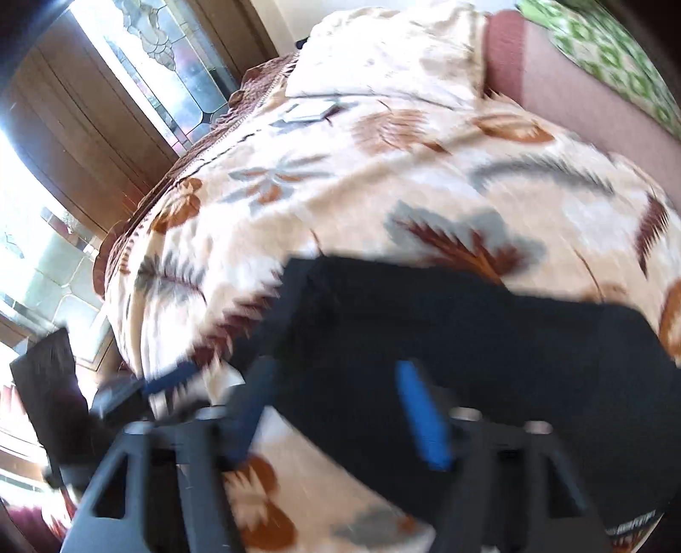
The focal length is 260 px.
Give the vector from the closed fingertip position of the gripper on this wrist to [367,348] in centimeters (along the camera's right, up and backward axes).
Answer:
(2.1, -0.3, -5.4)

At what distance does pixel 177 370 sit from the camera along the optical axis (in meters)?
0.194

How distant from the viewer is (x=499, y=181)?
23.0cm

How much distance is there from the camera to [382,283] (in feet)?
0.632

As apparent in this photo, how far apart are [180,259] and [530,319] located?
381 mm

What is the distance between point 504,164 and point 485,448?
313 mm

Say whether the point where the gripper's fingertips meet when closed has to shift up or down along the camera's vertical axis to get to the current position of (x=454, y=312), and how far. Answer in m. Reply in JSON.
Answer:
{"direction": "up", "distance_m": 0.023}

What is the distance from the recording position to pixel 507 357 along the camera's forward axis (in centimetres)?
14.9

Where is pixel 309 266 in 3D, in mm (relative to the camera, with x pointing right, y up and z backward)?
(-22, 22, -212)

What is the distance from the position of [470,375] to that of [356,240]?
0.505 ft

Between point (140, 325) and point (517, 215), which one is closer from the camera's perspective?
point (517, 215)

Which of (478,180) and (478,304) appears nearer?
(478,304)

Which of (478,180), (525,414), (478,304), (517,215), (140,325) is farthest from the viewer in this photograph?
(140,325)

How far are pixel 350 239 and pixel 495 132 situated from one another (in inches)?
10.86

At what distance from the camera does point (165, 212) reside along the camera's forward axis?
33.8 cm

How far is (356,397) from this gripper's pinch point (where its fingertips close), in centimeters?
5.6

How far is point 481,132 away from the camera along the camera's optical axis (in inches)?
10.49

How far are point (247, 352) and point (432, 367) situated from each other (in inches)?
5.26

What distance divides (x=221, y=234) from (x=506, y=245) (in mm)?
302

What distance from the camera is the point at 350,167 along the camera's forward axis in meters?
0.290

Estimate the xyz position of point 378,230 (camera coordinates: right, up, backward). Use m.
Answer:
(0.039, 0.059, -0.239)

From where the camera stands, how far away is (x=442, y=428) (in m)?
0.068

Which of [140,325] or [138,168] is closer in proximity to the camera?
[140,325]

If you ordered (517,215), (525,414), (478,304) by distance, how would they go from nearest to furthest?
(525,414) < (478,304) < (517,215)

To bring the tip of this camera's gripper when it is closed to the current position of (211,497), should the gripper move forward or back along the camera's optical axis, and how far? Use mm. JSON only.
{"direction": "back", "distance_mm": 87}

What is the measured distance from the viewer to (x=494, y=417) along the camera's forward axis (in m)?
0.137

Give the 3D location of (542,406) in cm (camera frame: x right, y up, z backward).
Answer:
(14.2, -7.8, -12.7)
